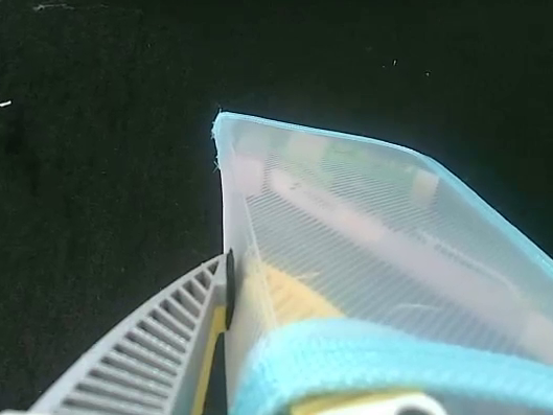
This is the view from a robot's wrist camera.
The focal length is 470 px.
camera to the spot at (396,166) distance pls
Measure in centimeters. Roughly 29.9 cm from the viewpoint.
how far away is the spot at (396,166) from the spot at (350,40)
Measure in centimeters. Around 12.1 cm.
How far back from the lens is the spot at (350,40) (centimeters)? About 36.2 cm.
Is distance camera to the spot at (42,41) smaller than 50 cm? yep
